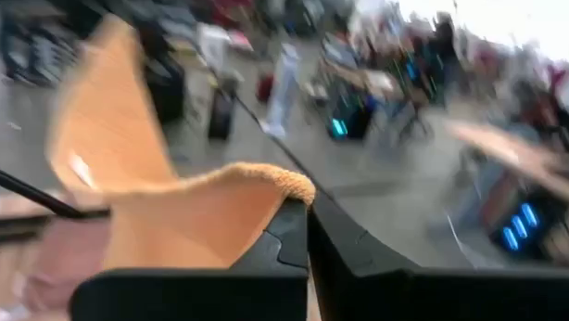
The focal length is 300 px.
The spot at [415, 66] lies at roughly 407 centimeters from the camera.
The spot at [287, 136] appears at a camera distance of 371 centimeters.
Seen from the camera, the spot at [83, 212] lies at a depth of 73 centimeters.
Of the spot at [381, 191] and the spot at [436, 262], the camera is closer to the spot at [436, 262].
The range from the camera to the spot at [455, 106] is 469 centimeters.
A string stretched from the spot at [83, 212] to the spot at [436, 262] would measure 230 centimeters.
